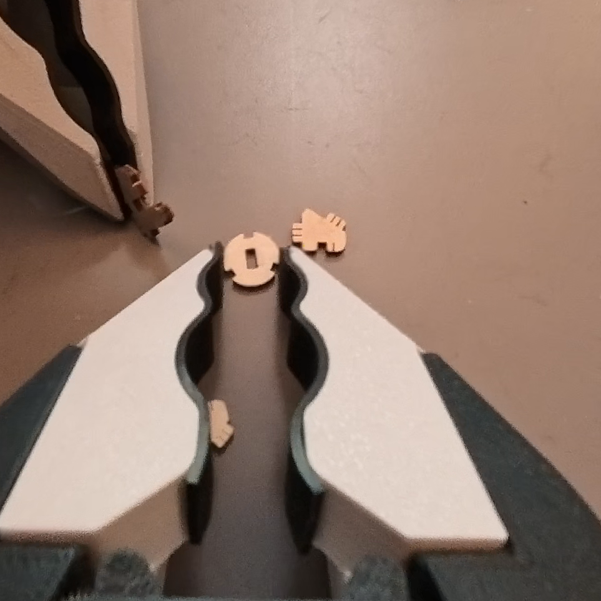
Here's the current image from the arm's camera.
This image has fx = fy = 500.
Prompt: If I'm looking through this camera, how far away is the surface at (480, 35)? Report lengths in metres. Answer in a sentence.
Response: The surface at (480, 35) appears at a camera distance of 0.180 m.

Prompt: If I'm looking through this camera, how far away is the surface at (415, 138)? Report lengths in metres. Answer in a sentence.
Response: The surface at (415, 138) appears at a camera distance of 0.170 m.

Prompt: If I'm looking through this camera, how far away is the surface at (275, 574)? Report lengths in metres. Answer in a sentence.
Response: The surface at (275, 574) appears at a camera distance of 0.135 m.

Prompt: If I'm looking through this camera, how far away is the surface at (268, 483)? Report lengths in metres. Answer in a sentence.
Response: The surface at (268, 483) appears at a camera distance of 0.140 m.

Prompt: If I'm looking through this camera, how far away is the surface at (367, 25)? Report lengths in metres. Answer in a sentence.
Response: The surface at (367, 25) appears at a camera distance of 0.180 m.

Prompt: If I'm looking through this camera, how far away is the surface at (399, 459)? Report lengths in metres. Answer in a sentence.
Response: The surface at (399, 459) appears at a camera distance of 0.075 m.

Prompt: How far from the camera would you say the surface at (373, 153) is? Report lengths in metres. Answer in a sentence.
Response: The distance from the camera to the surface at (373, 153) is 0.168 m.

